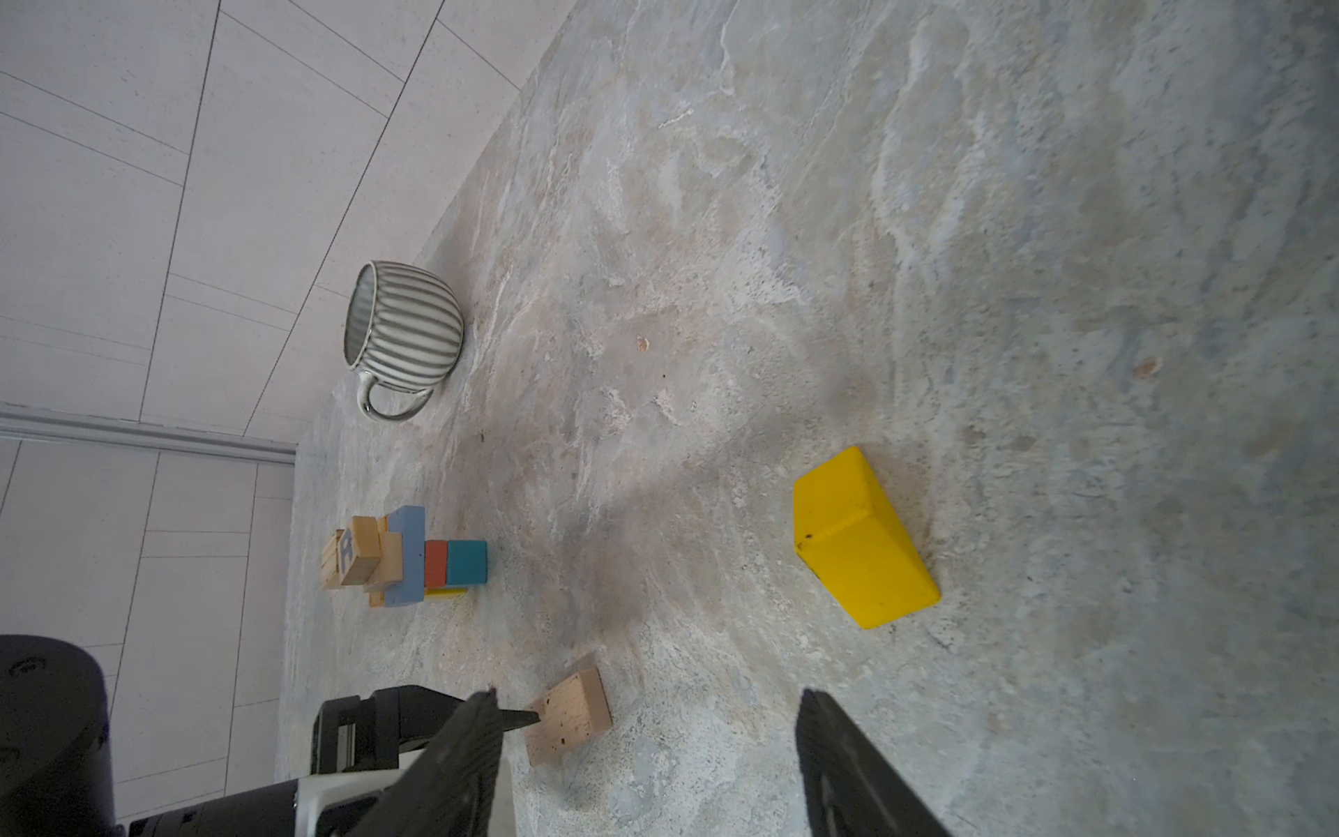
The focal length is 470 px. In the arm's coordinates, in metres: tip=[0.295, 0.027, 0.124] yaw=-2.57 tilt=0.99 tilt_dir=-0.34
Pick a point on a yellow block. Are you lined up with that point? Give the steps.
Yellow block: pixel (861, 537)
Spot straight below the gripper: (847, 656)
Error right in the picture ≈ 0.019 m
Error up in the picture ≈ 0.038 m
Picture right, in the arm's axes = (cos(yaw), sin(yaw)) = (cos(-2.57), sin(-2.57)) = (-0.841, -0.541)
Picture up, in the arm's axes = (-sin(yaw), cos(yaw)) = (0.541, -0.841)
Move = error right × picture right + error up × picture up = 0.019 × (-0.841, -0.541) + 0.038 × (0.541, -0.841) = (0.005, -0.042) m
Goal = tip + move = (0.295, 0.027) + (0.005, -0.042) = (0.300, -0.015) m
Distance to move = √(0.005² + (-0.042)²) = 0.042 m
Lined up (within 0.02 m)? 0.042 ≥ 0.02, so no
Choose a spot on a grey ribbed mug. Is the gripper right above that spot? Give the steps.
Grey ribbed mug: pixel (402, 333)
Spot straight below the gripper: (847, 656)
Error right in the picture ≈ -0.301 m
Error up in the picture ≈ 0.209 m
Picture right, in the arm's axes = (cos(yaw), sin(yaw)) = (cos(-2.57), sin(-2.57)) = (-0.841, -0.541)
Picture up, in the arm's axes = (-sin(yaw), cos(yaw)) = (0.541, -0.841)
Move = error right × picture right + error up × picture up = -0.301 × (-0.841, -0.541) + 0.209 × (0.541, -0.841) = (0.366, -0.013) m
Goal = tip + move = (0.295, 0.027) + (0.366, -0.013) = (0.661, 0.014) m
Distance to move = √(0.366² + (-0.013)²) = 0.366 m
Lined up (within 0.02 m)? 0.366 ≥ 0.02, so no
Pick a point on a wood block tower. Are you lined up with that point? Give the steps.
Wood block tower: pixel (402, 557)
Spot straight below the gripper: (847, 656)
Error right in the picture ≈ -0.258 m
Error up in the picture ≈ 0.044 m
Picture right, in the arm's axes = (cos(yaw), sin(yaw)) = (cos(-2.57), sin(-2.57)) = (-0.841, -0.541)
Picture up, in the arm's axes = (-sin(yaw), cos(yaw)) = (0.541, -0.841)
Move = error right × picture right + error up × picture up = -0.258 × (-0.841, -0.541) + 0.044 × (0.541, -0.841) = (0.241, 0.103) m
Goal = tip + move = (0.295, 0.027) + (0.241, 0.103) = (0.536, 0.130) m
Distance to move = √(0.241² + 0.103²) = 0.262 m
Lined up (within 0.02 m)? 0.262 ≥ 0.02, so no
